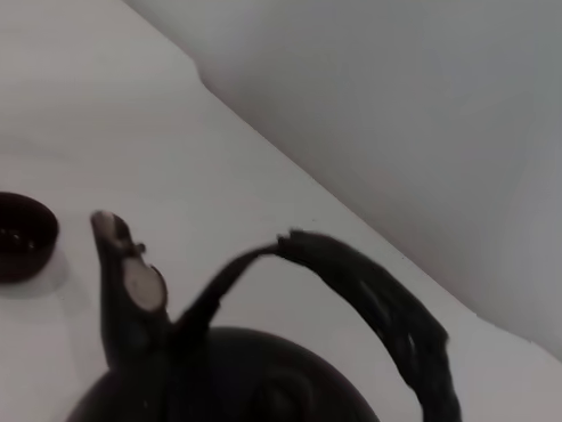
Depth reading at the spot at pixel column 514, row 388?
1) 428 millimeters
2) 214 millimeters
1
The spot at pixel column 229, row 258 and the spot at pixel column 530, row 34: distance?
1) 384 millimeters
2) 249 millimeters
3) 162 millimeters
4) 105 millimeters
2
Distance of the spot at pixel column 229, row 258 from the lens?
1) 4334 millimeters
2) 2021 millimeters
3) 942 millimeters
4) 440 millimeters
4
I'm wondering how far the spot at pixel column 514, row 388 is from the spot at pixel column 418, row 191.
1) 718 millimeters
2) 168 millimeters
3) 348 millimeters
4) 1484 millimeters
2
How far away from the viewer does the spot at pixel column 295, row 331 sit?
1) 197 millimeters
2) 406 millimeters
2
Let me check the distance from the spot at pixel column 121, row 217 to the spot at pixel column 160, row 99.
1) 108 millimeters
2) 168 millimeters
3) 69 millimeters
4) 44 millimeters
2
